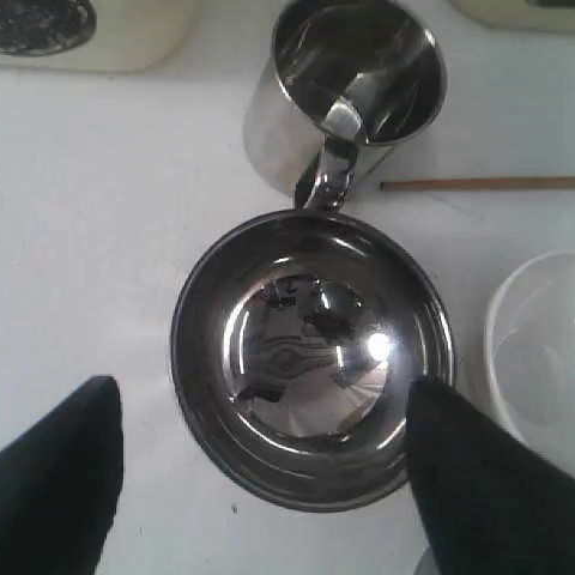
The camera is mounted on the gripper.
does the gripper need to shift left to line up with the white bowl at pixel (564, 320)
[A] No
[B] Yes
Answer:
A
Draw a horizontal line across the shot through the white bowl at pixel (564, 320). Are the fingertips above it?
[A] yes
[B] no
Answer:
B
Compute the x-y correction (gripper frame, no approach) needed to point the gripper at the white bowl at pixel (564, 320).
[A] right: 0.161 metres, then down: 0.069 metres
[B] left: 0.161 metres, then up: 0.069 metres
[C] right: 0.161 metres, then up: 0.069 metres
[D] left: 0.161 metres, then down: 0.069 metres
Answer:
A
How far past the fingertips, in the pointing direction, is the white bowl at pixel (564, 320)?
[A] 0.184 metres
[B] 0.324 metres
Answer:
A
